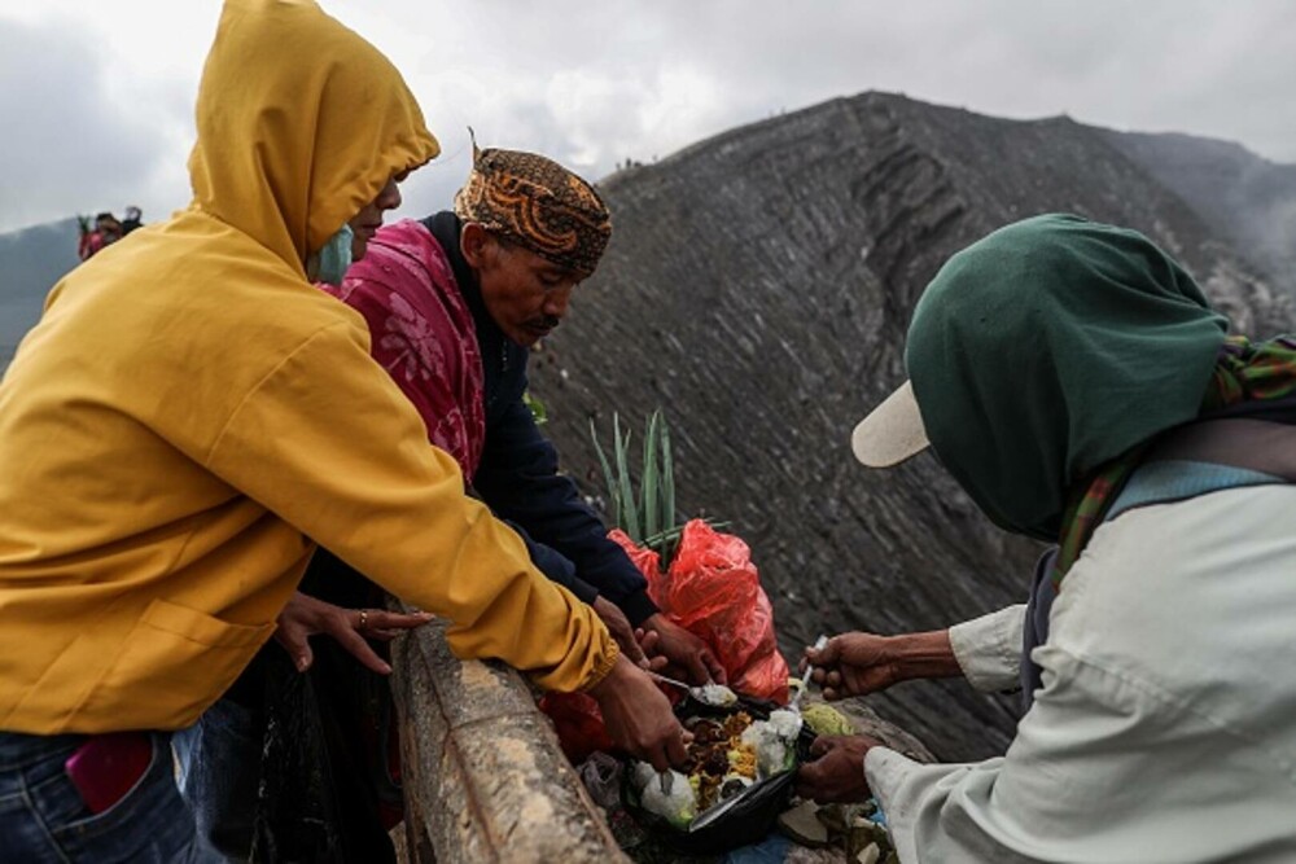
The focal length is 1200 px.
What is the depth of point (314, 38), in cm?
125.7
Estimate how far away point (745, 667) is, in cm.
189.8
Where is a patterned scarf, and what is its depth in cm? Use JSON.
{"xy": [423, 336], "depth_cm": 161.2}
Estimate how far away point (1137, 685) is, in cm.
112.1
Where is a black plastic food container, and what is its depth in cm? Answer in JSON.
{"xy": [743, 812], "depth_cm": 156.6}
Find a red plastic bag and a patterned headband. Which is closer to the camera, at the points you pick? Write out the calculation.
Red plastic bag: pixel (704, 613), depth ≈ 189.6 cm
Patterned headband: pixel (537, 207), depth ≈ 169.8 cm
Compare the depths: 169.8 < 189.6
Closer to the camera: patterned headband
